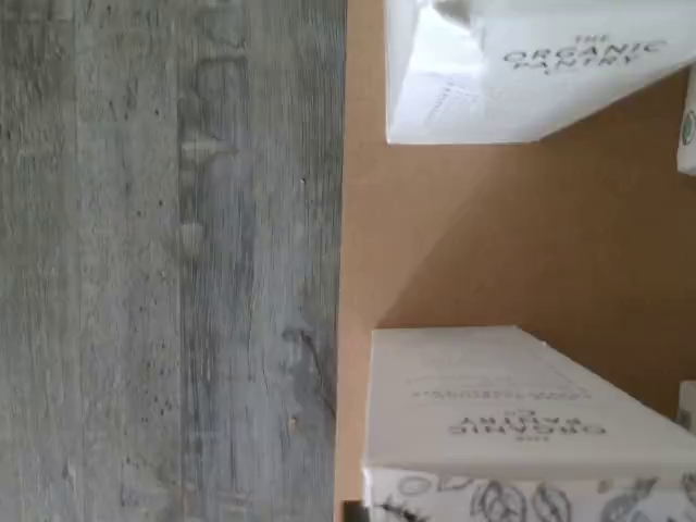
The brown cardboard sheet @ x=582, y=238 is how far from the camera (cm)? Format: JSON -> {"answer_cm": 28.9}
